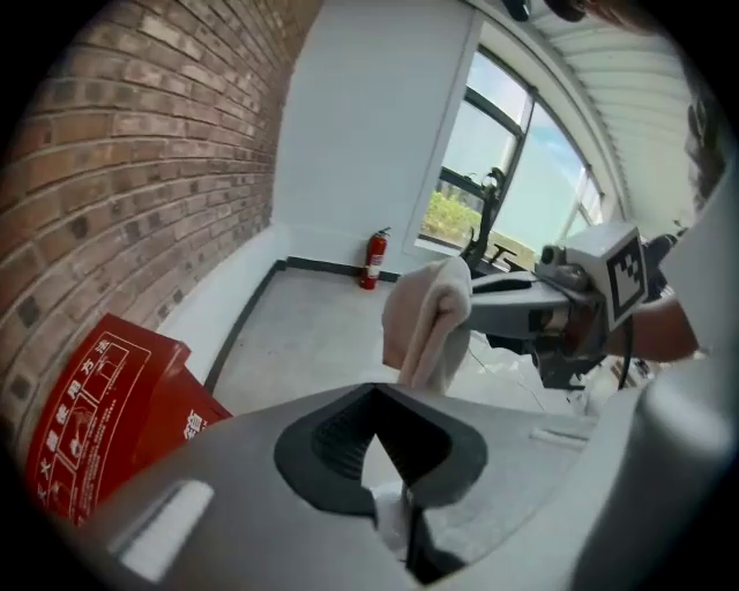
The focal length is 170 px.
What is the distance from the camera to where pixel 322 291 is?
1218mm

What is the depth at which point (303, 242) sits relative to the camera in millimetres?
1277

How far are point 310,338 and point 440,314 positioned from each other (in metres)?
0.852

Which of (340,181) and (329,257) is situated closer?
(340,181)

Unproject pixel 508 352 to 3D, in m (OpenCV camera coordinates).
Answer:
(1.126, 0.456, 1.180)

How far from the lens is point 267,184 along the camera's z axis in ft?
2.938

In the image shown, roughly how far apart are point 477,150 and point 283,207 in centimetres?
178.9

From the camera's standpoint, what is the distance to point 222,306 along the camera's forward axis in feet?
2.001

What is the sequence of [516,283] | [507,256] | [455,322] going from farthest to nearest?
[507,256], [516,283], [455,322]

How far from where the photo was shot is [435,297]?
0.119m

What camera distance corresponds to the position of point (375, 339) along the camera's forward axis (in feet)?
3.214

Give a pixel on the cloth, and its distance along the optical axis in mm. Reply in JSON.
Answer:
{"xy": [427, 323], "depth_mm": 125}

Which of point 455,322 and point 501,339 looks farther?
point 501,339

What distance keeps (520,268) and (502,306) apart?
1.141 m

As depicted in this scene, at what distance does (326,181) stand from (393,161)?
0.481 metres

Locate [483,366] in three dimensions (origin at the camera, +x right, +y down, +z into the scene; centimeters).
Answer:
(74.0, 46.0, 99.5)

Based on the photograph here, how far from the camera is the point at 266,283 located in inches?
42.29

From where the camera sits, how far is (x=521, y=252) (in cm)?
194.1
